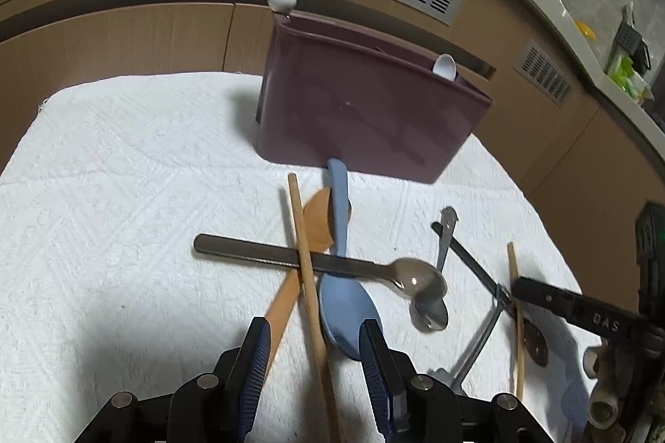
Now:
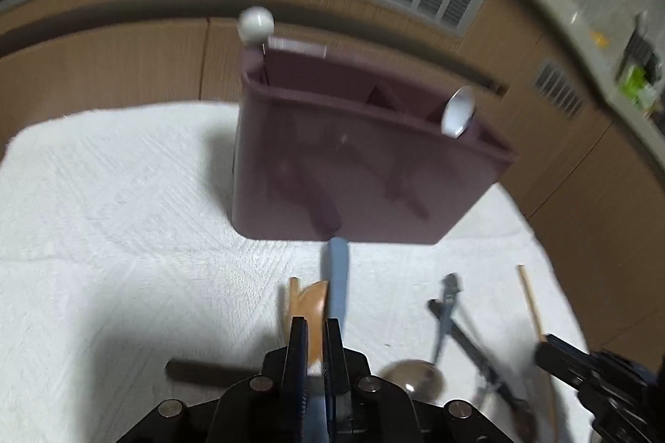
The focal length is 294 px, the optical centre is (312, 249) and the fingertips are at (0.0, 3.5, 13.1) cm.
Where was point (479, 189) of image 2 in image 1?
[463, 132]
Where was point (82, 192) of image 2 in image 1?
[122, 129]
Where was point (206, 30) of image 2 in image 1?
[232, 13]
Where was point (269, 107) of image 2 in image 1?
[300, 43]
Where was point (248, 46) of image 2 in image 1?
[277, 12]
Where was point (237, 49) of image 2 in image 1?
[259, 29]
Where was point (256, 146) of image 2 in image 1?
[287, 78]
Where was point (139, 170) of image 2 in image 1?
[174, 115]
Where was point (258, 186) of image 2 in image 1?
[283, 118]
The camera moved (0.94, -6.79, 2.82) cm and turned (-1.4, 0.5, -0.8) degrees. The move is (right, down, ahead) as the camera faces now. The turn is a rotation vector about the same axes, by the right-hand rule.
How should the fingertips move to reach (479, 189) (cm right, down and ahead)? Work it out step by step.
In image 1: (463, 132)
Lens distortion: too large to triangulate
Depth by eye ≈ 18.5 cm
Right of the camera ≈ 12.0 cm
Down from the camera ≈ -4.4 cm
From the fingertips = (right, down, depth) − fingertips = (12.0, -4.4, 18.5) − (0.0, 3.5, 13.1) = (12.0, -7.9, 5.4) cm
If I closed now, would that point be between the fingertips? no
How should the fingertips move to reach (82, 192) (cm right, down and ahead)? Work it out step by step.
In image 1: (122, 129)
Lens distortion: too large to triangulate
Depth by eye ≈ 16.6 cm
Right of the camera ≈ -17.2 cm
Down from the camera ≈ -4.2 cm
From the fingertips = (right, down, depth) − fingertips = (-17.2, -4.2, 16.6) − (0.0, 3.5, 13.1) = (-17.2, -7.7, 3.5) cm
If I closed now, would that point be between the fingertips? no
